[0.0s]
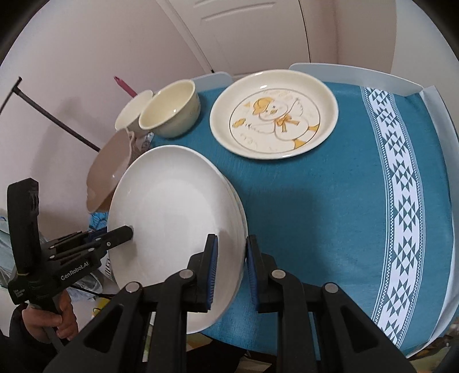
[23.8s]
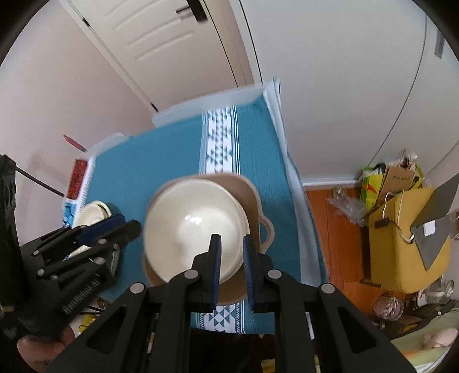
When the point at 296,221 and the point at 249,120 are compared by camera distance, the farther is the point at 249,120.
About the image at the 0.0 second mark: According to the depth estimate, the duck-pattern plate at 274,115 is 8.1 in from the camera.
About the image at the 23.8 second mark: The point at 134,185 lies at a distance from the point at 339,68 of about 20.7 in.
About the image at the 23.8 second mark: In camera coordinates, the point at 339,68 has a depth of 10.6 in.
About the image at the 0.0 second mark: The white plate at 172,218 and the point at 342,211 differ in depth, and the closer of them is the point at 342,211.
